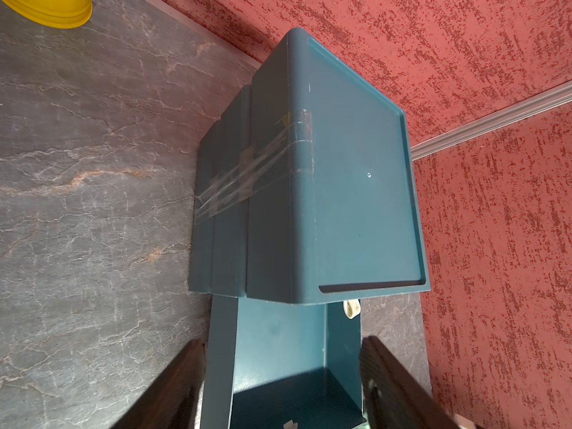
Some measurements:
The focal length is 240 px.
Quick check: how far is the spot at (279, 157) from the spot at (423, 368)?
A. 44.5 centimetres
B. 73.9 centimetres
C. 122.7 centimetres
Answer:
B
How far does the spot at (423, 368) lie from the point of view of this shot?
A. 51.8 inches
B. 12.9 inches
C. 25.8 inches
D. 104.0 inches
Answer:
C
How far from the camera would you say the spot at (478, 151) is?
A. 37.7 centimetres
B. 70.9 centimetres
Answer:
B
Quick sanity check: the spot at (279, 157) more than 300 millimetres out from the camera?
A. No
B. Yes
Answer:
A
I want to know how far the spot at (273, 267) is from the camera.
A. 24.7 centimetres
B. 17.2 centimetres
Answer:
B
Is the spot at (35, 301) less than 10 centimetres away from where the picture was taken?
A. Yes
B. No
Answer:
B
